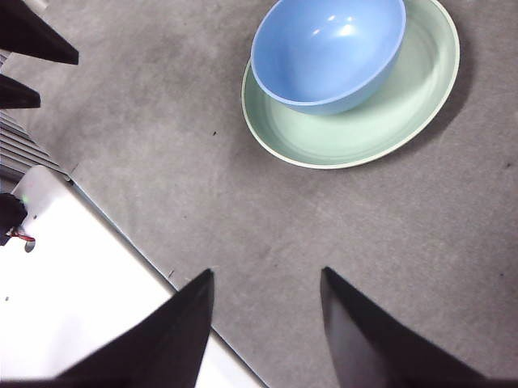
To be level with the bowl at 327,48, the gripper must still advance 293 millimeters.
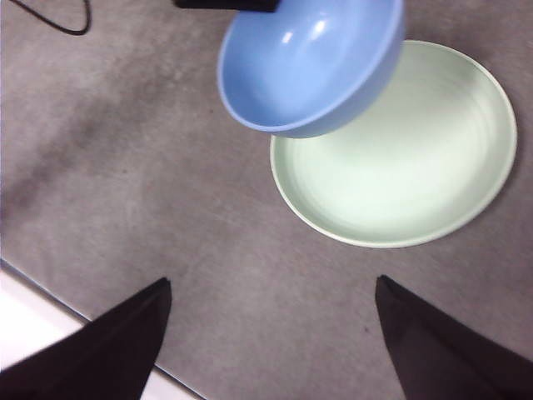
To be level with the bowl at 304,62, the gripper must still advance 217 millimeters.
